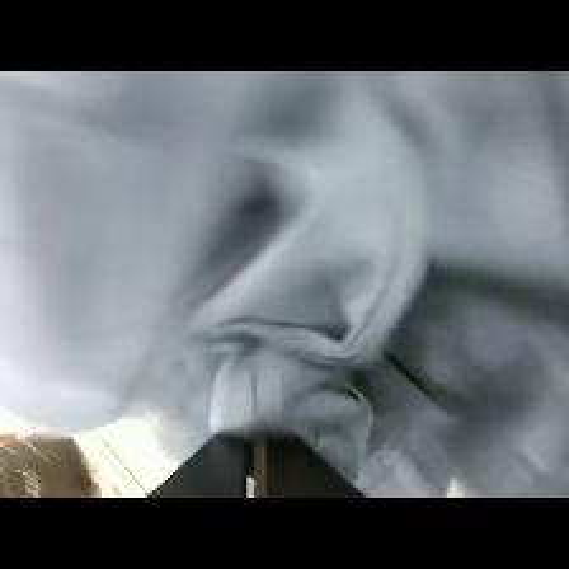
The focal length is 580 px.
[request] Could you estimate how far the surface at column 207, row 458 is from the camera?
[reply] 6.0 inches
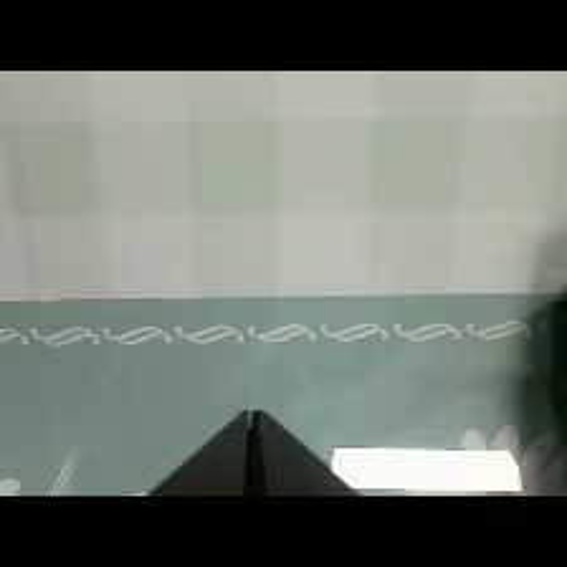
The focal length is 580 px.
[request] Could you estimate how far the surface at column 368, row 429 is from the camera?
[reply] 12.8 inches
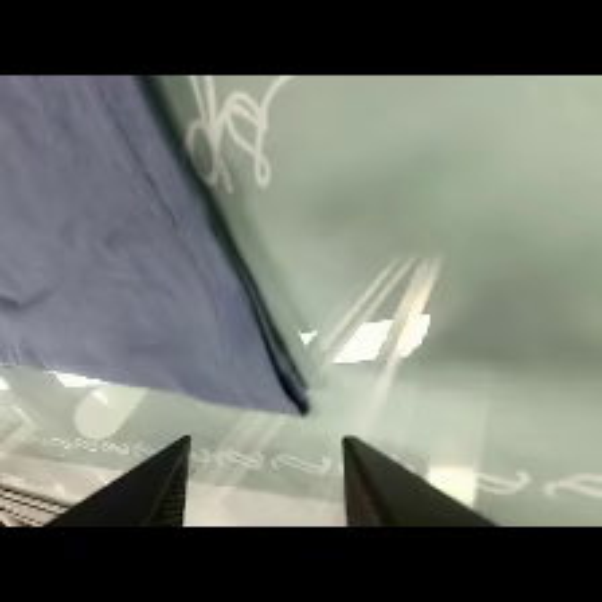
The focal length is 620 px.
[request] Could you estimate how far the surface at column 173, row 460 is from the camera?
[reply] 6.7 inches
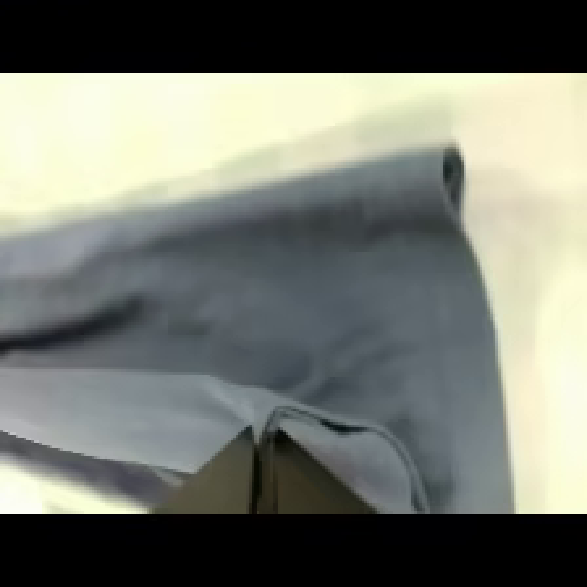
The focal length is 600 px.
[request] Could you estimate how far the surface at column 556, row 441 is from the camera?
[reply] 8.4 inches
